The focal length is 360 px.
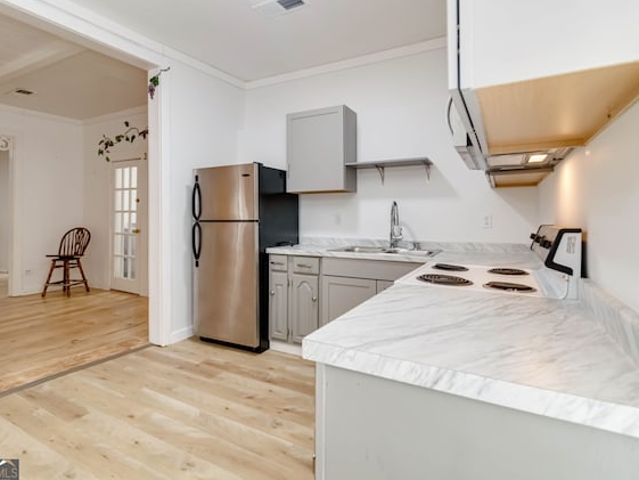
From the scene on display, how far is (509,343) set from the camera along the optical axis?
2.65ft

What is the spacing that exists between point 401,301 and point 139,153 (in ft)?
16.6

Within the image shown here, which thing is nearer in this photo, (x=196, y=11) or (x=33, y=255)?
(x=196, y=11)

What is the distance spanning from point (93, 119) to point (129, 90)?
1.75 meters

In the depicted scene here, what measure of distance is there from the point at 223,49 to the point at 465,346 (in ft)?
10.8

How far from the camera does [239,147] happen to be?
399 centimetres

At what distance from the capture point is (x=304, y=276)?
303 cm

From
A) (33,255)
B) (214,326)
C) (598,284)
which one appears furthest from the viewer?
(33,255)

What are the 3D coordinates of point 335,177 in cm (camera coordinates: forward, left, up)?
(320, -14, 55)

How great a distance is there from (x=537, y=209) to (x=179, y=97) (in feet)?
10.2

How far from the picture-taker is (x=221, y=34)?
2931 mm

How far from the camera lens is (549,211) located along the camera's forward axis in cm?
220

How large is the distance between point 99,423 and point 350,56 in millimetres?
3353

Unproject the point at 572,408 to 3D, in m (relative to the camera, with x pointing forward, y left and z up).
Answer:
(0.57, -0.39, -0.26)

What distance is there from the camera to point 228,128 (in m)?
3.81

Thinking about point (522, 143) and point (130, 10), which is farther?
point (130, 10)

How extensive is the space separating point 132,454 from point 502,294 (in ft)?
5.81

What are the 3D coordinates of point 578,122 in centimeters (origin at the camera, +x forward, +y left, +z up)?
(109, -76, 34)

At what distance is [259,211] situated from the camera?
3051 millimetres

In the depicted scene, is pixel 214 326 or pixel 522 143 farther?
pixel 214 326

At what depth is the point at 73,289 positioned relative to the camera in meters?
5.58

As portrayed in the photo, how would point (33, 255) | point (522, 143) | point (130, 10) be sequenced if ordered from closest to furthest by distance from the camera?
point (522, 143) < point (130, 10) < point (33, 255)

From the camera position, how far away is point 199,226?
10.8 feet
